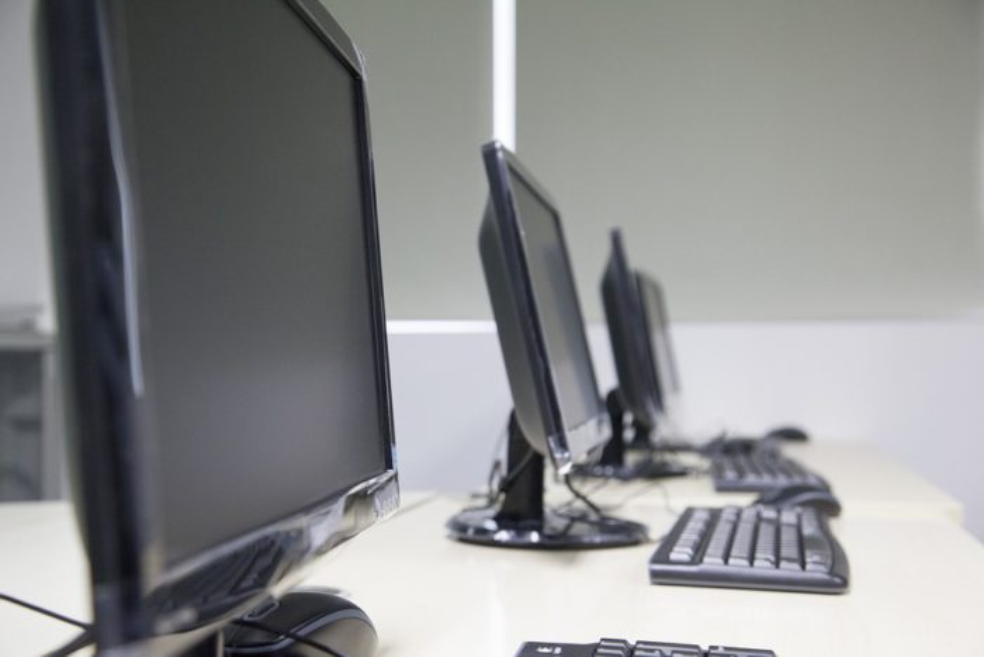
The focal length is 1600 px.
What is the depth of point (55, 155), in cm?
89.9
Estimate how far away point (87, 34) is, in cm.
90.6
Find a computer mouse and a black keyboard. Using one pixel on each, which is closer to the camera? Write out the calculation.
Computer mouse: at (801, 498), depth ≈ 180.3 cm
Black keyboard: at (752, 550), depth ≈ 145.8 cm
Comparison: 145.8 < 180.3
Closer: black keyboard
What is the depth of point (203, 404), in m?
1.00
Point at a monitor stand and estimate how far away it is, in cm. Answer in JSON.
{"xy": [533, 512], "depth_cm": 164.9}
